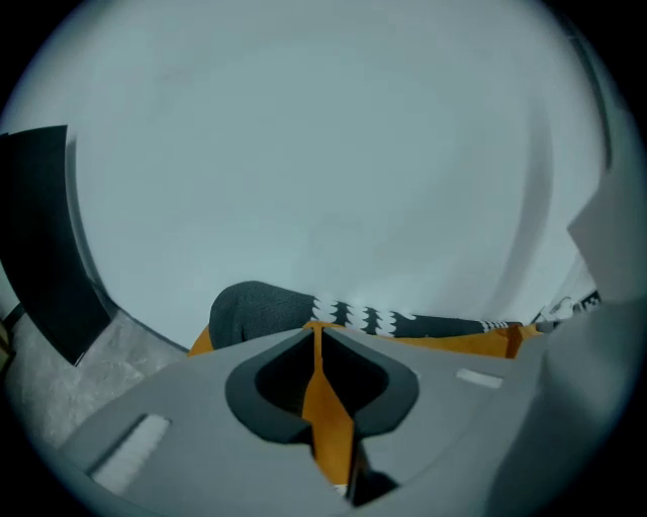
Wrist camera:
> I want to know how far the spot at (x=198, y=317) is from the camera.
Depth: 297 millimeters.
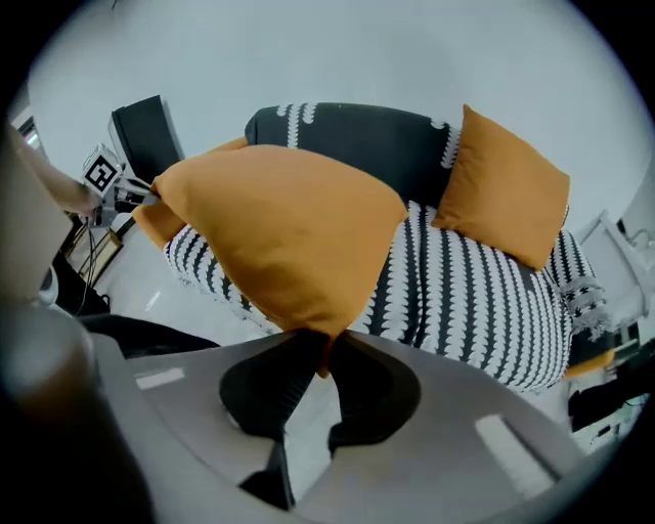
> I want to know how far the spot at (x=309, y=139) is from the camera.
Depth: 482 millimeters.
